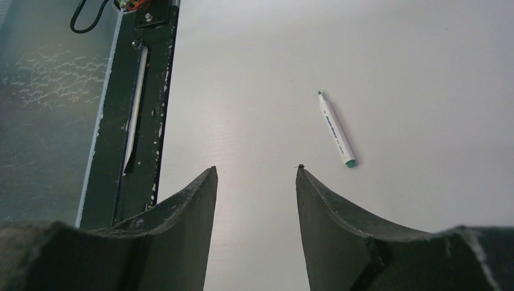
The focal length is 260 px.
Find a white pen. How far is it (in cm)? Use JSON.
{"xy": [336, 131], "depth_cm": 33.2}
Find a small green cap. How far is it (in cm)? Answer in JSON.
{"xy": [352, 163], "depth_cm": 31.8}
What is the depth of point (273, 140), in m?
0.354
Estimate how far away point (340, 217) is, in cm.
8.3
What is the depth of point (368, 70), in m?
0.352
